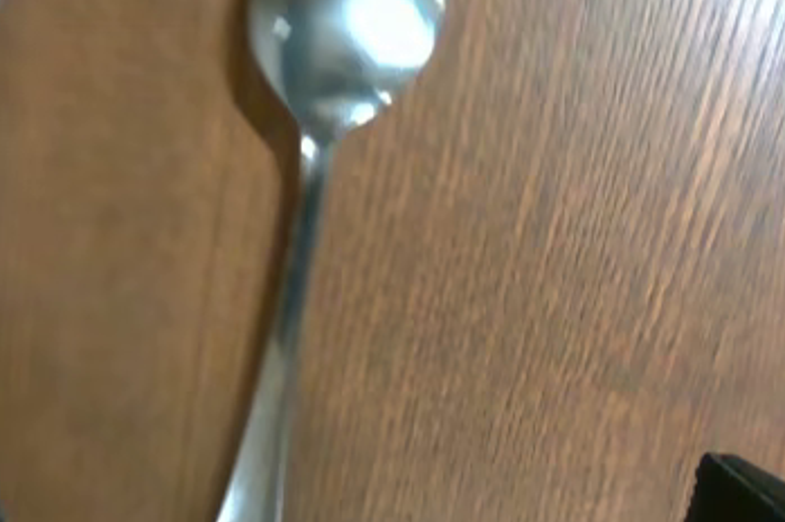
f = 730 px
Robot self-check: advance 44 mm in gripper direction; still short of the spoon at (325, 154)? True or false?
True
